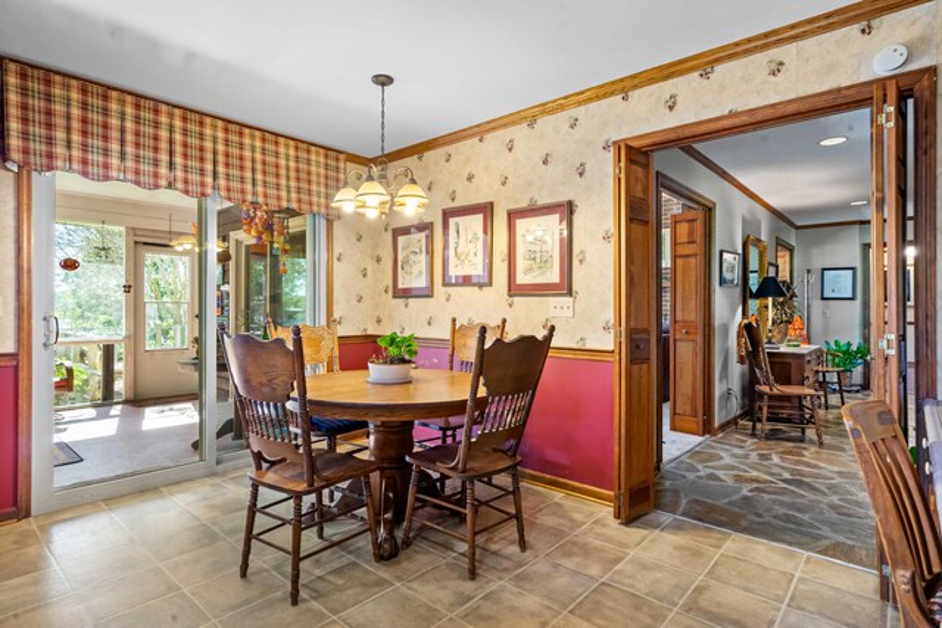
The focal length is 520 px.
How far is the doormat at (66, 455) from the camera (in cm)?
401.6
